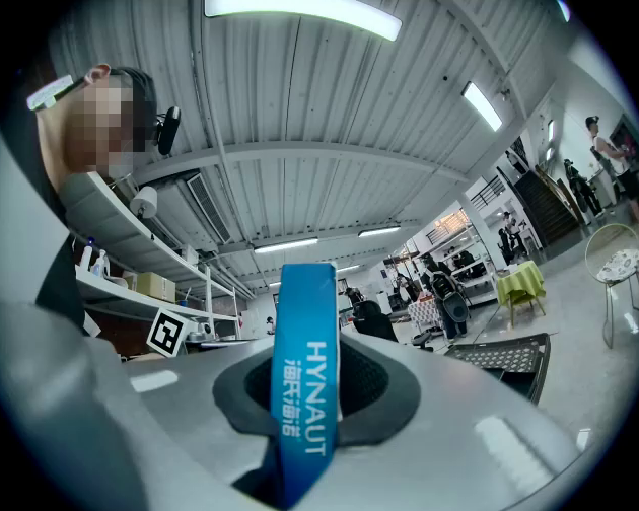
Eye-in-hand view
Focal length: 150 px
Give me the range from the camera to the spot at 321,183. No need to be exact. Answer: approximately 2.1 meters
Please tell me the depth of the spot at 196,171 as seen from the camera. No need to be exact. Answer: approximately 1.2 meters
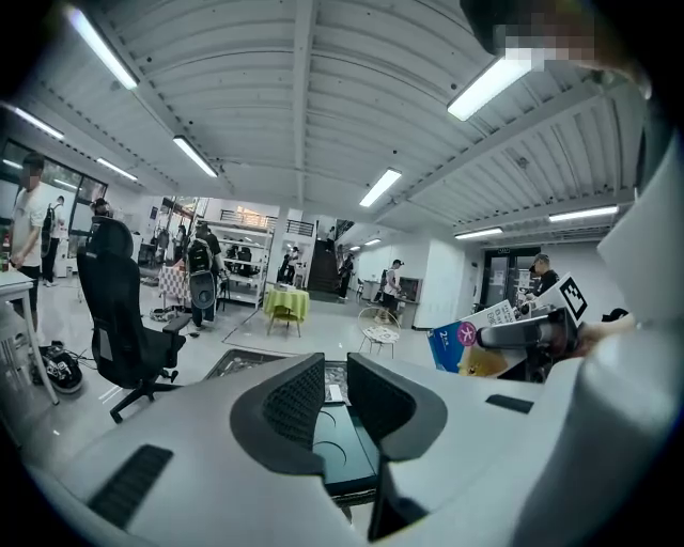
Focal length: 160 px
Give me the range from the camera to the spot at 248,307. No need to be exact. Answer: approximately 3.2 meters
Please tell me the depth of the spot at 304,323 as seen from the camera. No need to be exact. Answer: approximately 3.0 meters
